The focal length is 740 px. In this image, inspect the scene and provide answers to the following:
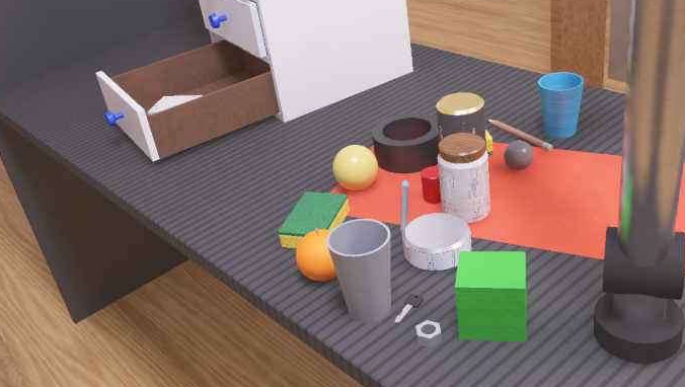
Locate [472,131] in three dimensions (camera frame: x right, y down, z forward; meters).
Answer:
(0.179, -0.086, 1.017)

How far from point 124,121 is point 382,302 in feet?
2.327

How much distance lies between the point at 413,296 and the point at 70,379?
1.289 m

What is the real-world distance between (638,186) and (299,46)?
78.0cm

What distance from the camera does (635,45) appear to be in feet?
1.826

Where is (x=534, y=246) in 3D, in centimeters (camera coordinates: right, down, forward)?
(24.0, 6.6, 92.7)

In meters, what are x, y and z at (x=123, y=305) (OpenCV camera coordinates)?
(-0.617, 0.315, 2.080)

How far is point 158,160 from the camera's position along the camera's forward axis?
1.283 metres

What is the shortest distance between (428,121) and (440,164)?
0.694 feet

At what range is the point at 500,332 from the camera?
0.791m

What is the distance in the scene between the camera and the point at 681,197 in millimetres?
971

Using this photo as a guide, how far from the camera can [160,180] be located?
1.219m

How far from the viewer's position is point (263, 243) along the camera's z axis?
40.15 inches

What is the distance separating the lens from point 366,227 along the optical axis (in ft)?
2.787

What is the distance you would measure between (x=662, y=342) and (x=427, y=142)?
1.563 feet

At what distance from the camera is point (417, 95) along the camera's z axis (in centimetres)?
135.4

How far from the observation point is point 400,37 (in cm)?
140.6
